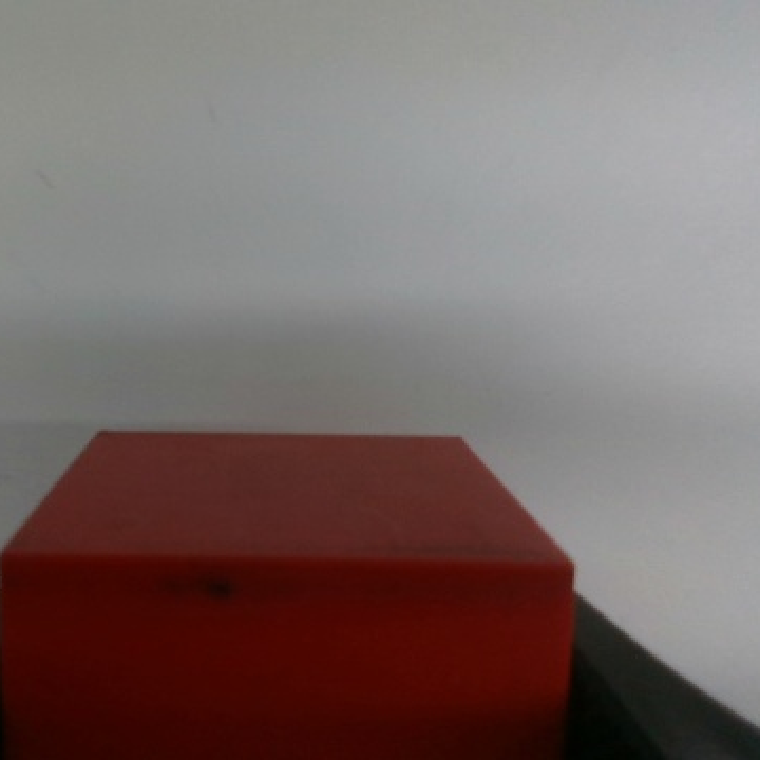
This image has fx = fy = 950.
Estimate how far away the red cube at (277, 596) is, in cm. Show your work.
Real size ≈ 5.3 cm
Endpoints: (1, 596), (573, 596)
Size in pixels = 573 - 1 = 572 px
Distance = focal length * real size / size in pixels = 950 * 5.3 / 572 = 8.8 cm
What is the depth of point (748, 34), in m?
0.170
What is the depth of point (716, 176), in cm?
17.3
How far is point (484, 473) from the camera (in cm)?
12.4
